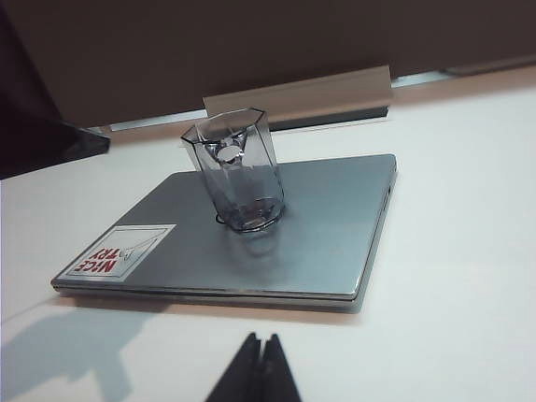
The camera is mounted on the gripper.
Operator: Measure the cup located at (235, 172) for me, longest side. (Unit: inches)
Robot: 4.9 inches.
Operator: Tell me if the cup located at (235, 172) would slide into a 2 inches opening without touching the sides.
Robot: No.
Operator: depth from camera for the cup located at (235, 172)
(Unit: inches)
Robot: 15.0 inches.
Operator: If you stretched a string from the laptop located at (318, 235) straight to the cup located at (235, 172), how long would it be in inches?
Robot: 3.7 inches.
